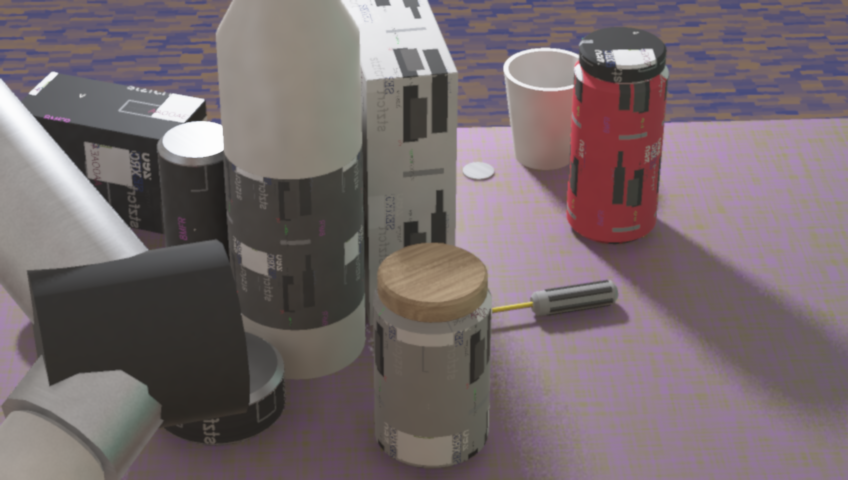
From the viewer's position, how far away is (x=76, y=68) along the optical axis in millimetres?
3241

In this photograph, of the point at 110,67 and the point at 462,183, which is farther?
the point at 110,67

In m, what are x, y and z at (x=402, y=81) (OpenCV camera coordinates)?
(-0.014, -0.100, 1.209)

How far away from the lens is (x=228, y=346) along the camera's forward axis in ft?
3.201

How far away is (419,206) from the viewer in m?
1.263

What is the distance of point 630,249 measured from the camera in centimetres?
138.9

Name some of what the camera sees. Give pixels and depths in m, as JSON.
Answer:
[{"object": "coin", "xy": [478, 171], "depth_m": 1.475}, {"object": "screwdriver", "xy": [568, 298], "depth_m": 1.313}]

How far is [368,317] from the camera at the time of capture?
131.3 cm

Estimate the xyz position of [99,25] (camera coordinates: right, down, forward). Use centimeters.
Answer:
(-57.3, -37.9, 337.4)

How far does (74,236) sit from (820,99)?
2330 millimetres

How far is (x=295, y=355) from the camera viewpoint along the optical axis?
124.9 cm

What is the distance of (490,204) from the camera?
1.440 m

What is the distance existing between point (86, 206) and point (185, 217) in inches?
9.72

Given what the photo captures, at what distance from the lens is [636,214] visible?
1.378 meters

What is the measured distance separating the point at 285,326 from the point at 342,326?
39 millimetres

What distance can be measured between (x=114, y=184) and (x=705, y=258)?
0.433 metres

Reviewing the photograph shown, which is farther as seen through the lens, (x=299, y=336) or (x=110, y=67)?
(x=110, y=67)

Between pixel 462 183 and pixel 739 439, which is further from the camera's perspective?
pixel 462 183
